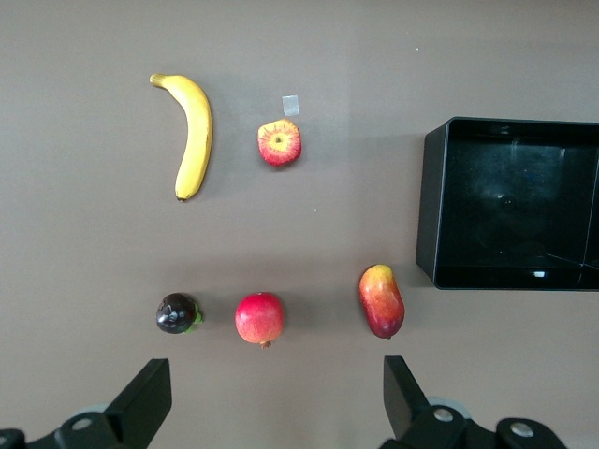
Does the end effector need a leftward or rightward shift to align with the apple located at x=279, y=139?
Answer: Left.
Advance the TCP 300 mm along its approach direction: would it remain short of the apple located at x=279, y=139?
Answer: Yes.
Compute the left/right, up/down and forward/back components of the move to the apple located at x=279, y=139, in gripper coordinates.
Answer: 23 mm left, 157 mm up, 366 mm forward.
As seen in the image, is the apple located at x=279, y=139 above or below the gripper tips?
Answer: Above.
